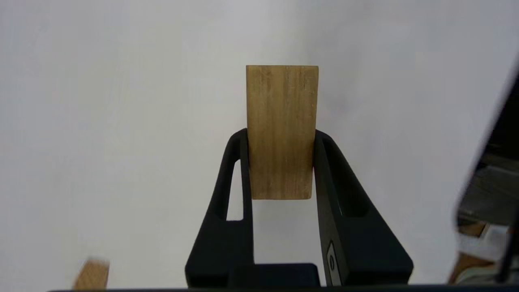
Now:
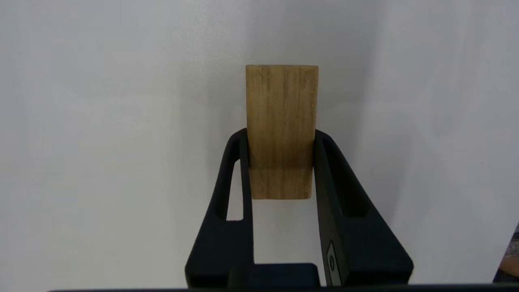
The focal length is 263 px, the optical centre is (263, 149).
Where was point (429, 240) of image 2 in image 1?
[427, 140]
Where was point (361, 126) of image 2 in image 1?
[398, 53]
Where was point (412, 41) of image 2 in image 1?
[431, 12]
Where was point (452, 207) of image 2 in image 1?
[443, 119]
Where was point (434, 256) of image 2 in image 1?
[429, 153]
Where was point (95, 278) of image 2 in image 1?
[218, 123]
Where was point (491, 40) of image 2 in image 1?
[471, 20]
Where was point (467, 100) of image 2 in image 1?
[456, 51]
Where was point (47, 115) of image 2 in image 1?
[235, 12]
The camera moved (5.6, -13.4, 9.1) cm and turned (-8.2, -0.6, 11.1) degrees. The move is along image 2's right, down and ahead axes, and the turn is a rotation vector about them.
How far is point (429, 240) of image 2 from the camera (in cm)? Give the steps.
Same point in image 1: (427, 140)
Lens distortion: small
Corrected for the turn = (427, 140) rotated by (8.2, 0.6, -11.1) degrees = (426, 69)
Shift in y = 69 − 240 = -171 px
Pixels from centre = 69 − 149 = -80 px
Depth = (focal length × move down − pixels from centre × move ahead) ÷ shift = (263 × (-13.4) − (-80) × 9.1) ÷ (-171) = (-3524.2 − (-728)) ÷ (-171) = -2796.2 ÷ (-171) = 16.4 cm
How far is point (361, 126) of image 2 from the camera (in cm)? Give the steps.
Same point in image 1: (398, 53)
Lens distortion: small
Corrected for the turn = (398, 53) rotated by (8.2, 0.6, -11.1) degrees = (385, -20)
Shift in y = -20 − 126 = -146 px
Pixels from centre = -20 − 149 = -169 px
Depth = (focal length × move down − pixels from centre × move ahead) ÷ shift = (263 × (-13.4) − (-169) × 9.1) ÷ (-146) = (-3524.2 − (-1537.9)) ÷ (-146) = -1986.3 ÷ (-146) = 13.6 cm
